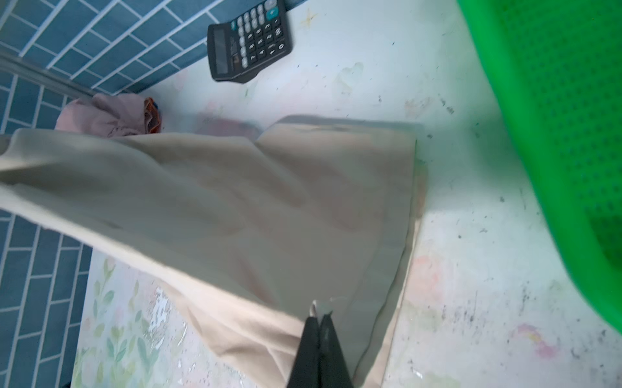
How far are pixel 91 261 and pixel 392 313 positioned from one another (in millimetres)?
747

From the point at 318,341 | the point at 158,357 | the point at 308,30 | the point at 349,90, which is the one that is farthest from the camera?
the point at 158,357

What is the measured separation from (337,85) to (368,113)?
0.066m

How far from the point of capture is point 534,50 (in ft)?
0.692

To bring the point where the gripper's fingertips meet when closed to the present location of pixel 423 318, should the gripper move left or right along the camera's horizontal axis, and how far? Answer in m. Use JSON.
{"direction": "right", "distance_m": 0.109}

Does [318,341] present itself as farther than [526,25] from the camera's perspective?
No

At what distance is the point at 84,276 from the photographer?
0.592 metres

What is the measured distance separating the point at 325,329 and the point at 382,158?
21.4cm

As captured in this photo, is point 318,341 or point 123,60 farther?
point 123,60

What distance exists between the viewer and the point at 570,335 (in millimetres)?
175

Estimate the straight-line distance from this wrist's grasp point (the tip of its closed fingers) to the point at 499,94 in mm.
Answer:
170

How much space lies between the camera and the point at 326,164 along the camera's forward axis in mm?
282

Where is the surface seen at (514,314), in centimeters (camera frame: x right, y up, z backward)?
(17.4, -9.3, -19.1)

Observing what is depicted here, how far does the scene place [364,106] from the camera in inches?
11.13

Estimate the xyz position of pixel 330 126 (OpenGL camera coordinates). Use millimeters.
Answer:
(20, 95, -296)

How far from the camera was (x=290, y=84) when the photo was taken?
34.5 centimetres

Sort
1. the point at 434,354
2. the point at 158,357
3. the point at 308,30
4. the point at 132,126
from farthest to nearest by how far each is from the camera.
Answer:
1. the point at 132,126
2. the point at 158,357
3. the point at 308,30
4. the point at 434,354

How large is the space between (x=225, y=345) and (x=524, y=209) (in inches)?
15.63

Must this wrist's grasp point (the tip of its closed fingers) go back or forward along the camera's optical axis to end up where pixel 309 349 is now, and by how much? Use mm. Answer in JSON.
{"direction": "back", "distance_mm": 21}

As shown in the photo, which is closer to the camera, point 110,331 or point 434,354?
point 434,354

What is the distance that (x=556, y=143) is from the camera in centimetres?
19.4

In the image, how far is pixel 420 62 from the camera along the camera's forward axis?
0.260m

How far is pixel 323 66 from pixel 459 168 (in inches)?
8.93

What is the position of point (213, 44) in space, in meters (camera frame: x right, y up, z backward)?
(-0.180, 0.259, -0.383)

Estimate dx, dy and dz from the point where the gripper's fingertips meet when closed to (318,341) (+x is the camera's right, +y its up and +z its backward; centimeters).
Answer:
(0.2, 0.4, 1.7)

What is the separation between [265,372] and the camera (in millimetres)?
287

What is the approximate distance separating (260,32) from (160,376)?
1.916ft
